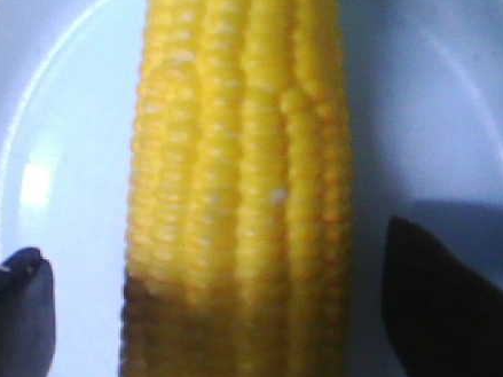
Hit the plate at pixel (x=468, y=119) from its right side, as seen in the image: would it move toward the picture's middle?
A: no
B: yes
B

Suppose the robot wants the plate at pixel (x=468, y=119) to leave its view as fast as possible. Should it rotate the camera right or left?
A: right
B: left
B

